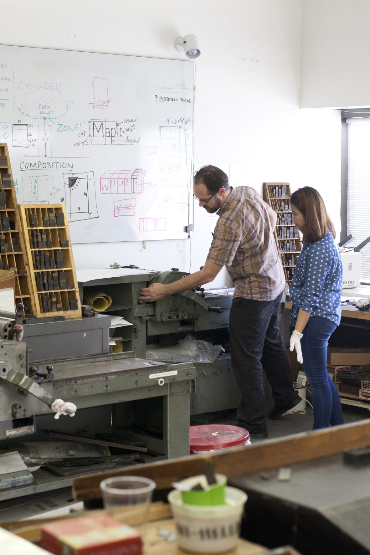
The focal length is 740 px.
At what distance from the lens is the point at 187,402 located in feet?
9.96

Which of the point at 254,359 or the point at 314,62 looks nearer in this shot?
the point at 254,359

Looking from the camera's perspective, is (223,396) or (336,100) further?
(336,100)

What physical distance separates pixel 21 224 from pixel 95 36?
1783 millimetres

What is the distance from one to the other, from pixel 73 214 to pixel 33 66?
90 cm

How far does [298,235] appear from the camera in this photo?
5.61 metres

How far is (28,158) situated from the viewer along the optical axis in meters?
4.42

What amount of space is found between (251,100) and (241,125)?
0.22 metres

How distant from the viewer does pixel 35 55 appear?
4.41 meters

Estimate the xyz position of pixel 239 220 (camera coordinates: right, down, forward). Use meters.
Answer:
(0.31, -0.32, 4.16)

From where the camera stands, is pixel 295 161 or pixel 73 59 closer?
pixel 73 59

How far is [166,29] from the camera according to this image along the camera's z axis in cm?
500

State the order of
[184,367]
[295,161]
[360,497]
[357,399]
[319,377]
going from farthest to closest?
[295,161]
[357,399]
[319,377]
[184,367]
[360,497]

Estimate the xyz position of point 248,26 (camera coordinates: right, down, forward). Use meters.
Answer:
(0.46, -1.84, 5.45)

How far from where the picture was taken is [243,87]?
545cm

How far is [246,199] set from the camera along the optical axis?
13.8 ft

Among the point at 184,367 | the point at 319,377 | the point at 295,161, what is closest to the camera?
the point at 184,367

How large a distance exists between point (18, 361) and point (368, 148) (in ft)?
13.6

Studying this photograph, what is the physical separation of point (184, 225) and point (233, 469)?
389 cm

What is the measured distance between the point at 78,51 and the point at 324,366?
241 cm

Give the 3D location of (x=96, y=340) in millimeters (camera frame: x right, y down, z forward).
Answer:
(-386, 272, 3240)

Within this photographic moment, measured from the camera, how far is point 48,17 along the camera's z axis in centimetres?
447

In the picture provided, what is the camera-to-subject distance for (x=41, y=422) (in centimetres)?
318
